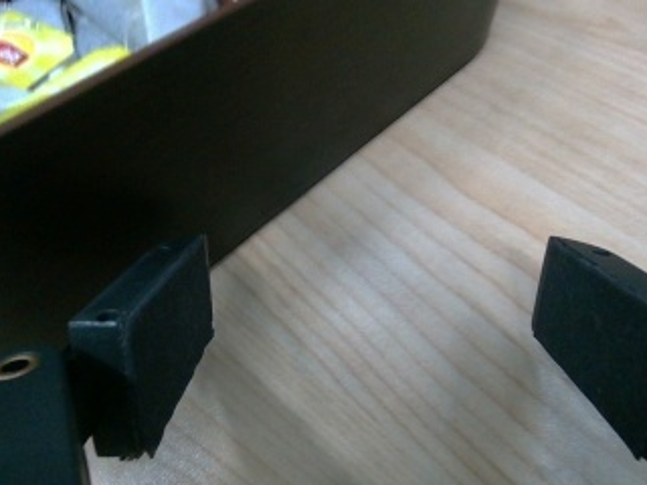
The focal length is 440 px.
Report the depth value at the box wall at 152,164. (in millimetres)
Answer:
Maybe 82 millimetres.
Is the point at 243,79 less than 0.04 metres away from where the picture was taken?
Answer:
No
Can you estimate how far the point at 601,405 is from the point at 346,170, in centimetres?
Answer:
About 9.0 centimetres, straight-line.
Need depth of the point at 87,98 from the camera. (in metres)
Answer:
Somewhere near 0.066 metres.
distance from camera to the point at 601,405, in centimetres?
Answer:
I'd say 7.2 centimetres.
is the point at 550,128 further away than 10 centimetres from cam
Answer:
Yes
